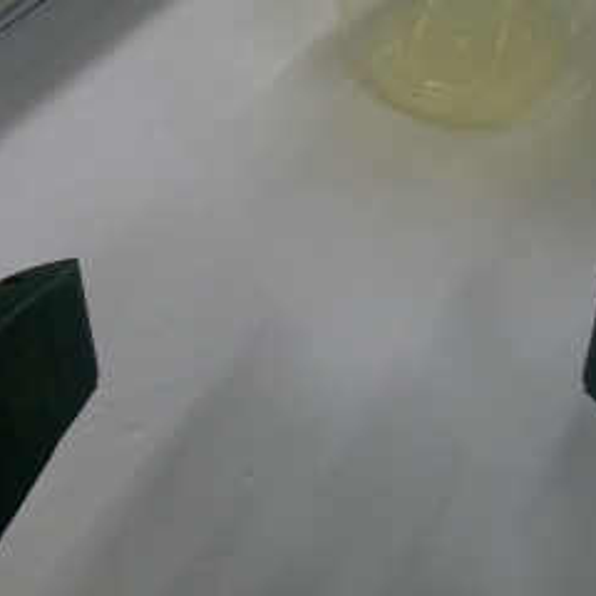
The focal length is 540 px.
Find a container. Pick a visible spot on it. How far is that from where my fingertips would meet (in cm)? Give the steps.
Where the fingertips would meet: at (351, 307), depth ≈ 11.2 cm
Container: at (470, 58), depth ≈ 17.3 cm
Ahead = object depth - fingertip depth = 17.3 - 11.2 = 6.1 cm
Right of the fingertips ≈ 4.4 cm
Down from the fingertips ≈ -8.0 cm
Straight-line distance = √(ahead² + right² + down²) = √(6.1² + 4.4² + (-8.0)²) = 11.0 cm
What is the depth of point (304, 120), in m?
0.167
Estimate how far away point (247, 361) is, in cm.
13.2
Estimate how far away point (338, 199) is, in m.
0.153
